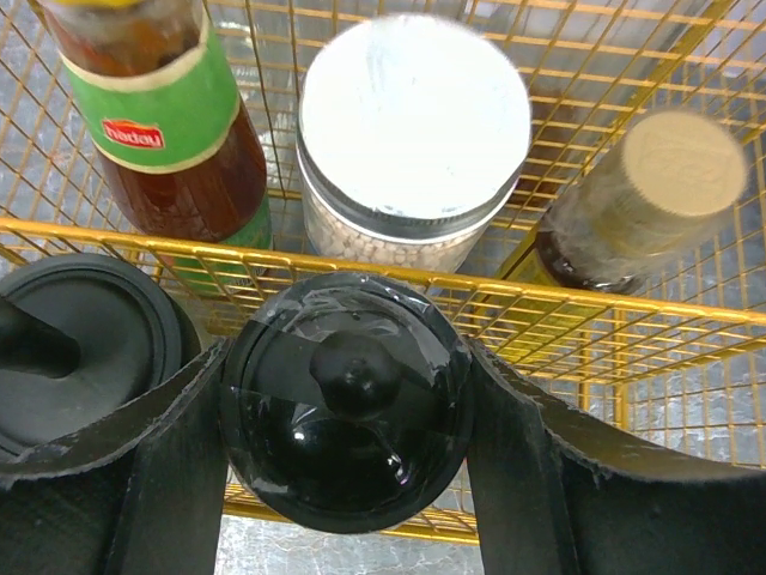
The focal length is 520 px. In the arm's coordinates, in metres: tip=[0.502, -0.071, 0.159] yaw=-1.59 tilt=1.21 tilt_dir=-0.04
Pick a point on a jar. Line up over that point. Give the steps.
Jar: pixel (415, 104)
Where the gripper would land: (351, 355)
Gap right in the picture ~ 0.014 m
Gap up in the picture ~ 0.049 m
Picture right, in the arm's axes = (cos(yaw), sin(yaw)) = (cos(-1.59), sin(-1.59)) = (-0.019, -1.000)
Picture up, in the arm's axes = (-sin(yaw), cos(yaw)) = (1.000, -0.019)
Move = gap right * picture right + gap up * picture up = 0.014 * (-0.019, -1.000) + 0.049 * (1.000, -0.019) = (0.049, -0.015) m
Goal = tip + move = (0.502, -0.071) + (0.049, -0.015) = (0.551, -0.086) m
Distance to move = sqrt(0.049**2 + (-0.015)**2) = 0.051 m
Lined up before the move (within 0.02 m)? 0.051 >= 0.02, so no
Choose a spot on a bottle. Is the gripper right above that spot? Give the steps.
Bottle: pixel (154, 86)
Where the gripper would land: (351, 355)
Gap right in the picture ~ -0.045 m
Gap up in the picture ~ 0.049 m
Picture right, in the arm's axes = (cos(yaw), sin(yaw)) = (cos(-1.59), sin(-1.59)) = (-0.019, -1.000)
Picture up, in the arm's axes = (-sin(yaw), cos(yaw)) = (1.000, -0.019)
Move = gap right * picture right + gap up * picture up = -0.045 * (-0.019, -1.000) + 0.049 * (1.000, -0.019) = (0.050, 0.044) m
Goal = tip + move = (0.502, -0.071) + (0.050, 0.044) = (0.552, -0.027) m
Distance to move = sqrt(0.050**2 + 0.044**2) = 0.067 m
Lined up (within 0.02 m)? 0.067 >= 0.02, so no
